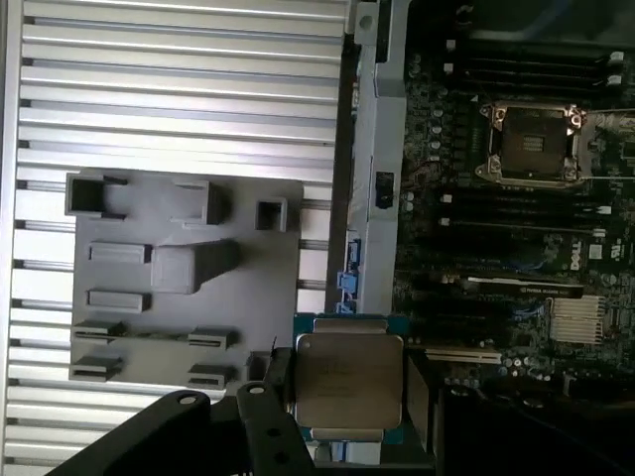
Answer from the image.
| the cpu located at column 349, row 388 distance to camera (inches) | 6.1 |
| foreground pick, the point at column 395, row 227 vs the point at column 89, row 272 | point at column 395, row 227 |
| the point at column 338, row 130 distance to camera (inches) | 14.3 |
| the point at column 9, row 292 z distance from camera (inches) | 15.4 |
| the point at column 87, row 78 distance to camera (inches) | 15.0 |
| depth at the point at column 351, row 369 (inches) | 6.1 |
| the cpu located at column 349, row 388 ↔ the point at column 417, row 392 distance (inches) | 1.2 |
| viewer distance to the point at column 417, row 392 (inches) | 5.4 |
